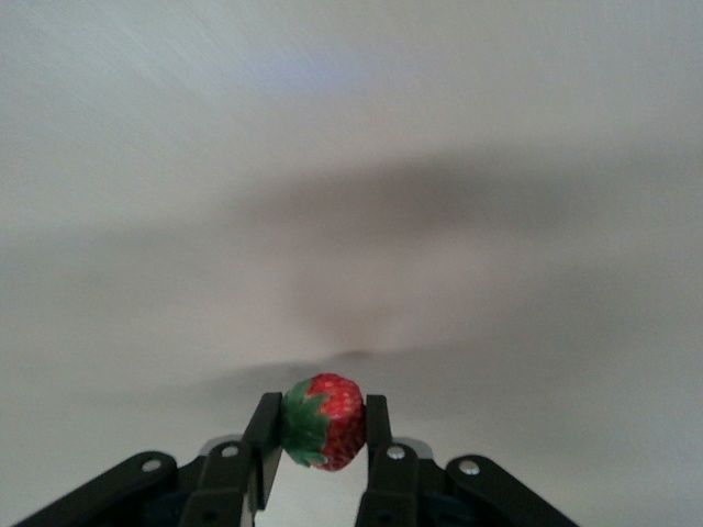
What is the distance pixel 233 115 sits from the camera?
0.15 meters

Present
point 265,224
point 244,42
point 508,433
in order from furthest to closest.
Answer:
1. point 508,433
2. point 265,224
3. point 244,42

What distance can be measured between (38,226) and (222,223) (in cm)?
7.1

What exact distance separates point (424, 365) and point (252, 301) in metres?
0.08

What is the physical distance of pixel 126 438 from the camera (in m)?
0.19

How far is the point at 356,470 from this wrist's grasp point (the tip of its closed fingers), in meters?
0.06

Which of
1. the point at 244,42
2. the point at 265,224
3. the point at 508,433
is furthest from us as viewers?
the point at 508,433

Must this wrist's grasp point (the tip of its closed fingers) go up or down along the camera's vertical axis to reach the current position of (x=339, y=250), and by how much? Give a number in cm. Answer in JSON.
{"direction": "up", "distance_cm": 6.5}

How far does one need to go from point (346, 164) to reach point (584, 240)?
9.8cm

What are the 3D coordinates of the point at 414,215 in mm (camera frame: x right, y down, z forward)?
(23, -19, 162)

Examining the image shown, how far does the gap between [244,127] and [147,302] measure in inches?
3.20

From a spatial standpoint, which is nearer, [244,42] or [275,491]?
[244,42]

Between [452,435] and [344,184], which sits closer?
[344,184]

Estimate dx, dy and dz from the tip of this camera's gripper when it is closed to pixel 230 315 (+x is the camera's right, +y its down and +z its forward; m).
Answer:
(-0.040, -0.039, 0.011)

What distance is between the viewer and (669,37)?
0.470ft

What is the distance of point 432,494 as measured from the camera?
0.11m

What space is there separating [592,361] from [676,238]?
0.06 metres

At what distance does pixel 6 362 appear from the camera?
0.18m

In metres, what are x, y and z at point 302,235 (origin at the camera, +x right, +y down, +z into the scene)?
(-0.020, -0.011, 0.164)

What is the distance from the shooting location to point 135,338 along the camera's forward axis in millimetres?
178

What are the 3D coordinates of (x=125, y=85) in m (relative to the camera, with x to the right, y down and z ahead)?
(-0.079, -0.063, 0.146)

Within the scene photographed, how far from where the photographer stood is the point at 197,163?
0.15 meters

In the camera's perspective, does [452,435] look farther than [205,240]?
Yes

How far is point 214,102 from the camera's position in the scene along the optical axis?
148mm

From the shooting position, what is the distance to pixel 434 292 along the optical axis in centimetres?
17.2

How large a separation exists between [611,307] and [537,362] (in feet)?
0.12

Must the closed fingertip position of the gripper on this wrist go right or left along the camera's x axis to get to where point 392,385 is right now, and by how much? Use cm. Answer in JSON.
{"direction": "right", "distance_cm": 2.8}
